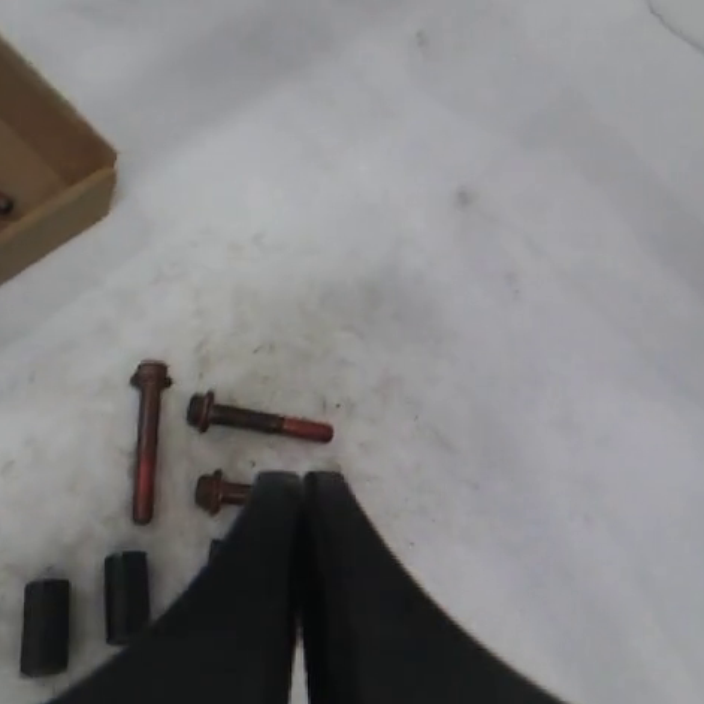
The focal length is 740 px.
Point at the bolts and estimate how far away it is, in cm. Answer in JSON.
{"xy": [150, 440], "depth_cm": 33.9}
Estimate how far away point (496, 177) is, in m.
0.493
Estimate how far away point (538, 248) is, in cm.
47.1
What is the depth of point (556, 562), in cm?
37.1
